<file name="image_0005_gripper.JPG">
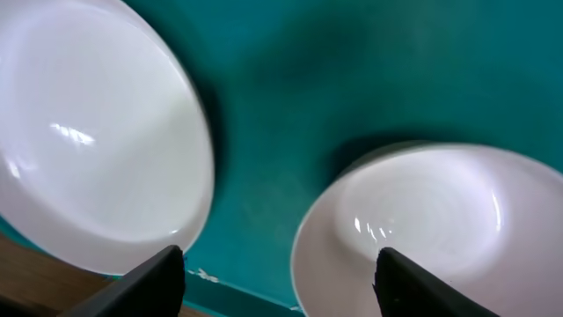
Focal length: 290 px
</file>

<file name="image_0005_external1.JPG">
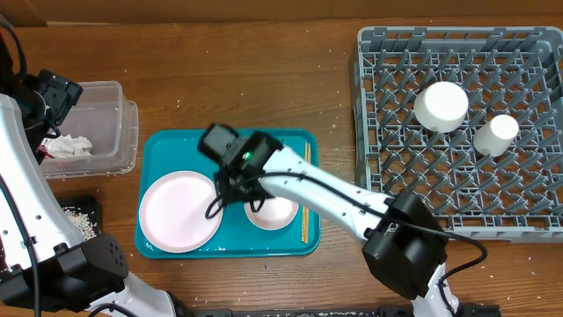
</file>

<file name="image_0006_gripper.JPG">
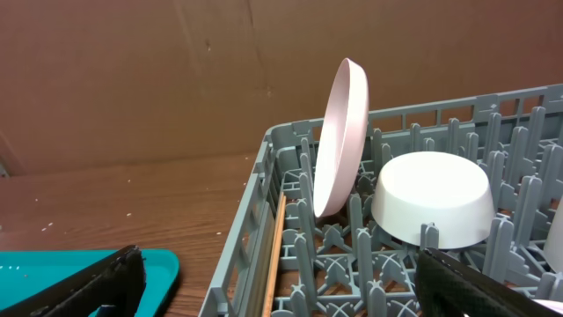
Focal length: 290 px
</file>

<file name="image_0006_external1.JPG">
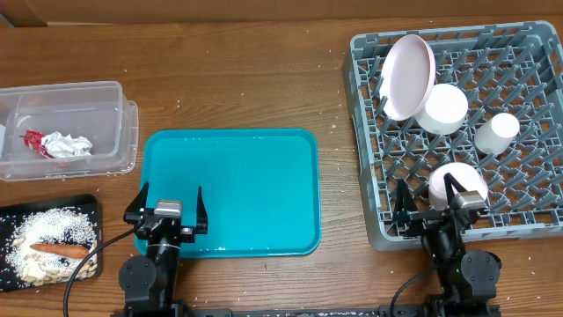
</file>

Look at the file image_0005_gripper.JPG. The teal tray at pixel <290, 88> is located 9.1cm from the end effector's fingertips.
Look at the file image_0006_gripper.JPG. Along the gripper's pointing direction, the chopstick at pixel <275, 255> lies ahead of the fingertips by 17.1cm.
